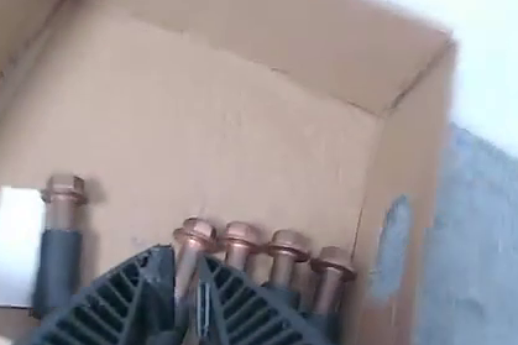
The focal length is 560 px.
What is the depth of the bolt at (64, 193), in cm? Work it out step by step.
True size: about 2.5 cm
Edges: (64, 173), (64, 229)
Apparent size = 229 - 173 = 56 px
Depth = focal length * true size / apparent size = 560 * 2.5 / 56 = 25.0 cm
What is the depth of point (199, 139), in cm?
28.0
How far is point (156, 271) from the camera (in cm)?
11.7
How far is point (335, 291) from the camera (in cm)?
24.8
